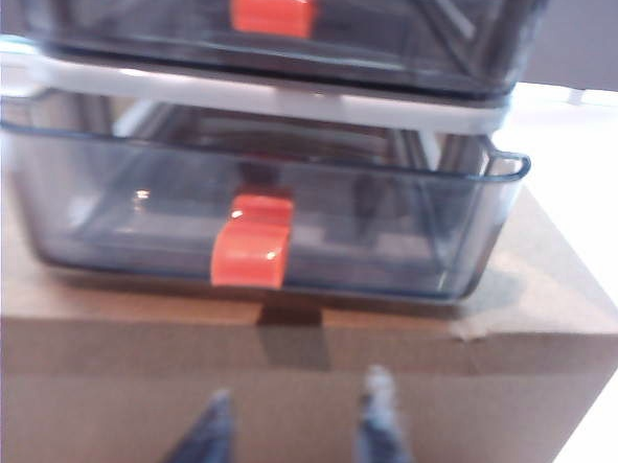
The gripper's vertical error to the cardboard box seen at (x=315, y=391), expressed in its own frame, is 41 mm down.
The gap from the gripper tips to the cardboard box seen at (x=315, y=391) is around 58 mm.
